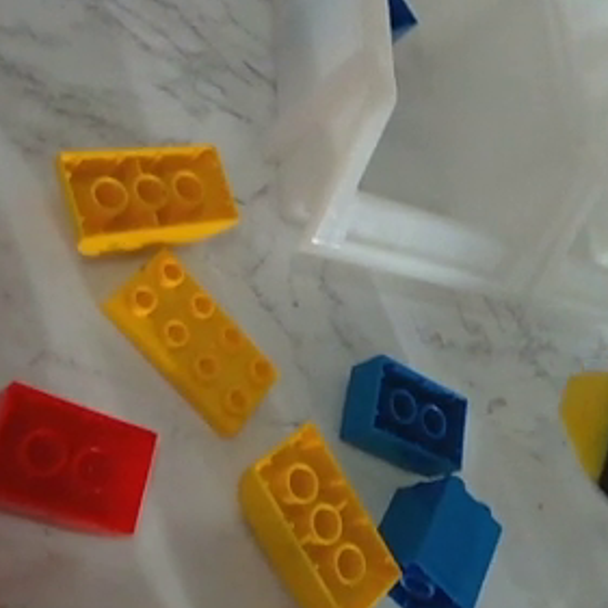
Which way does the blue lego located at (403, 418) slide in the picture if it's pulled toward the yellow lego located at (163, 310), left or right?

left

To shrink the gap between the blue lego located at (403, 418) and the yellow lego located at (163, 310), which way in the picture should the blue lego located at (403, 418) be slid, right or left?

left

